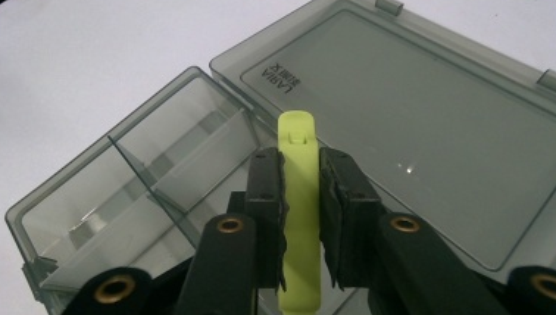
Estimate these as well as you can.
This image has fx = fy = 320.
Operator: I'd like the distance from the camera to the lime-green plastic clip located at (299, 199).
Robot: ~3.5 inches
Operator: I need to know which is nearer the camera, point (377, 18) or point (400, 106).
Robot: Point (400, 106)
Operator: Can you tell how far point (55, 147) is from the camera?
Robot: ~9.1 inches
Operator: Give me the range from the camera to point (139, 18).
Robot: ~11.2 inches
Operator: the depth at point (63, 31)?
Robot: ~11.4 inches
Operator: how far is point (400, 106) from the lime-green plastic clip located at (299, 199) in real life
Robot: ~5.4 inches
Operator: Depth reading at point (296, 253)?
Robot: ~3.3 inches
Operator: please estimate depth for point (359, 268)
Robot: ~3.0 inches
